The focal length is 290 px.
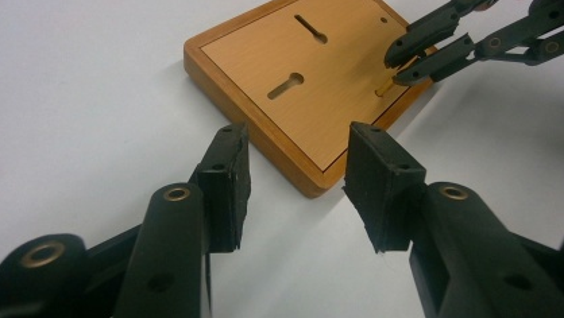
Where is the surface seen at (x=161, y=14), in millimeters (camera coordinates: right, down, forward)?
(-89, -107, 215)

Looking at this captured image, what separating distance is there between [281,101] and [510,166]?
191 millimetres

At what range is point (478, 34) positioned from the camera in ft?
1.023

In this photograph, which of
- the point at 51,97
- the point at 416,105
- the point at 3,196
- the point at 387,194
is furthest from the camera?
the point at 416,105

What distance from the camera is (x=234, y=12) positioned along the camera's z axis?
0.234 meters

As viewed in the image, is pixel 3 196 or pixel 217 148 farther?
pixel 3 196

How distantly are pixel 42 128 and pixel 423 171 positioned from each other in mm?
185

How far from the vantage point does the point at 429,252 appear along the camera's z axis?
0.071 meters

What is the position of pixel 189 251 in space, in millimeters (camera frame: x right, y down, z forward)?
(-18, 18, 58)

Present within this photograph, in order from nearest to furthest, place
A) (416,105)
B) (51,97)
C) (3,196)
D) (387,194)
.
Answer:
1. (387,194)
2. (3,196)
3. (51,97)
4. (416,105)

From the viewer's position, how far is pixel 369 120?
0.607ft

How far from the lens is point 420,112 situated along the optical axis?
9.13 inches

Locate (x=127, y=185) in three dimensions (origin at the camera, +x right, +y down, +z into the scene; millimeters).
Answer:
(-81, 14, 153)

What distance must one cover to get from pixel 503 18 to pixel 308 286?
0.390m

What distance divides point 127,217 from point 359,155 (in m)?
0.118

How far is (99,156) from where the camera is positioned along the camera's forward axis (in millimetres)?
156

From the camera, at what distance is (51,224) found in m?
0.136

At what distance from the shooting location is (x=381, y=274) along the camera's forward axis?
0.536 ft

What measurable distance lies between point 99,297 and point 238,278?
0.090 m

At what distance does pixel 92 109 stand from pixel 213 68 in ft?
0.243

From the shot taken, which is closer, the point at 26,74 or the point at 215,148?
the point at 215,148

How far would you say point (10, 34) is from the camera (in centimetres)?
17.7

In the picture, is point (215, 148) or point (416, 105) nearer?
point (215, 148)
